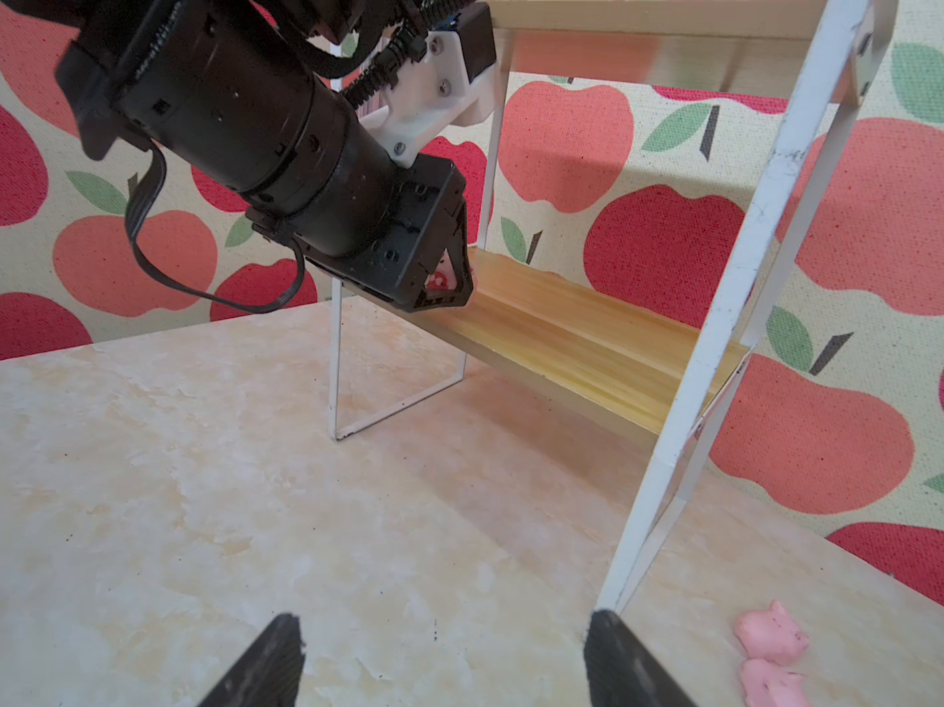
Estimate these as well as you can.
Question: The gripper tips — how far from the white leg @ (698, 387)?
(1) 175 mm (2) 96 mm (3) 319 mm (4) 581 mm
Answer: 1

